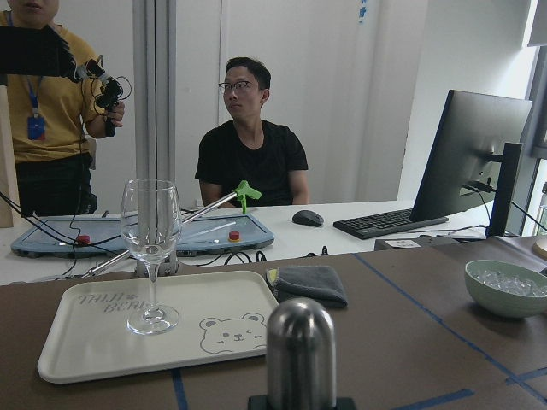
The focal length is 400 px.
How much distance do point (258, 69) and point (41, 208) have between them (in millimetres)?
980

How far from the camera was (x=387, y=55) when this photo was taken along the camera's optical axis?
2371 mm

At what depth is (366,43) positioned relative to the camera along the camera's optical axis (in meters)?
2.410

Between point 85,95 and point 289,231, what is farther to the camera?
point 85,95

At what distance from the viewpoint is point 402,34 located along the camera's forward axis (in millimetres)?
2258

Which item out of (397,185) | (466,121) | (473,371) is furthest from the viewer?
(397,185)

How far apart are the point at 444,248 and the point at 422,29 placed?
5.436ft

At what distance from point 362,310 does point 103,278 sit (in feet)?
1.400

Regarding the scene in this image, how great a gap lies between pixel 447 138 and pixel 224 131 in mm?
1027

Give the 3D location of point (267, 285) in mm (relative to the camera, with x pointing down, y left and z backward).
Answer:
(128, 11, -651)

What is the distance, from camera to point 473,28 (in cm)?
223.8

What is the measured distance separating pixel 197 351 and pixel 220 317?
8.2 centimetres

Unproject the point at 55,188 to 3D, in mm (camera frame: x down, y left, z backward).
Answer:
(-71, 816, -1480)

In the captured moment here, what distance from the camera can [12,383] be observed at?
0.427m

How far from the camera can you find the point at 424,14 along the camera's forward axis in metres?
2.110

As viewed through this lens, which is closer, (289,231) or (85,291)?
(85,291)

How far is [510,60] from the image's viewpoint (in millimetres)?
2422

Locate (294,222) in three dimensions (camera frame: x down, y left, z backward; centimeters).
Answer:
(5.2, -6.9, -134.5)

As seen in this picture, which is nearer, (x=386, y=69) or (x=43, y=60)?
(x=43, y=60)

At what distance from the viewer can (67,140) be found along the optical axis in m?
1.576

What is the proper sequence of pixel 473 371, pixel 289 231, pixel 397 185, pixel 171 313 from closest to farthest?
pixel 473 371 < pixel 171 313 < pixel 289 231 < pixel 397 185

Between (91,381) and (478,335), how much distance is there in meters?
0.517

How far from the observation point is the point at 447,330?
0.584m
